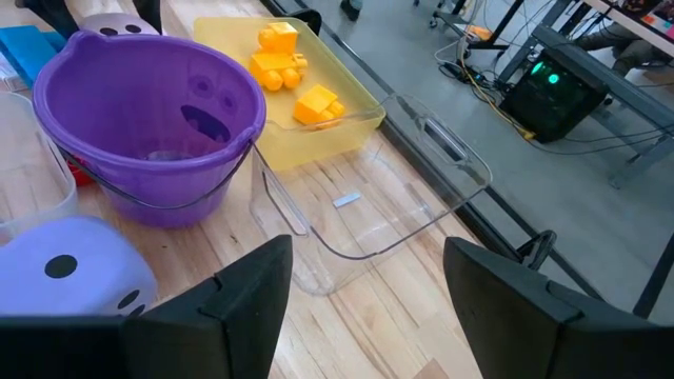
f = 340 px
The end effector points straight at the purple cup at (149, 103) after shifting 0.205 meters left and 0.016 meters up.
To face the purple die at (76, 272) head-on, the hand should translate 0.185 meters left and 0.075 meters down.
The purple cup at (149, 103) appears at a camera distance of 0.351 meters.
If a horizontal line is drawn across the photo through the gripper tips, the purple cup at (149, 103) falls above it.
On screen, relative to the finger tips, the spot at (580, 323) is lower.
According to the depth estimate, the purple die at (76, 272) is 0.226 meters from the camera.
